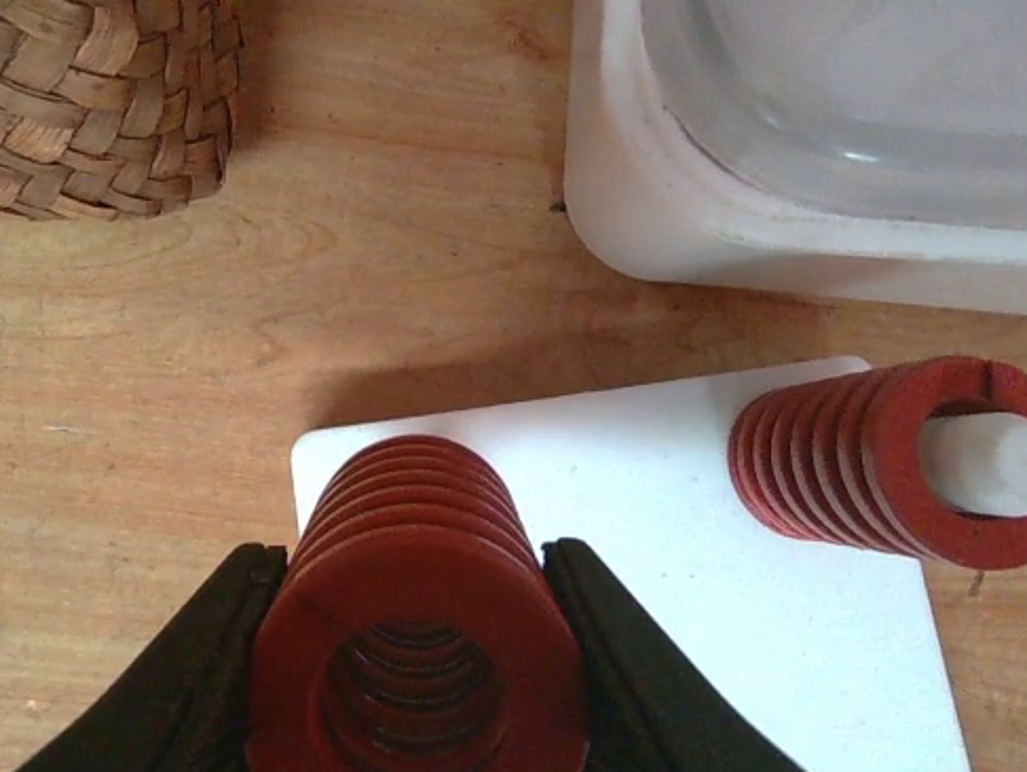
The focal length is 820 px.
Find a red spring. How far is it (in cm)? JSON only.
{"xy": [413, 654], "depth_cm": 9.2}
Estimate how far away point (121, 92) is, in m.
0.12
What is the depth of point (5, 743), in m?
0.16
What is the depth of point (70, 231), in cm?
18.2
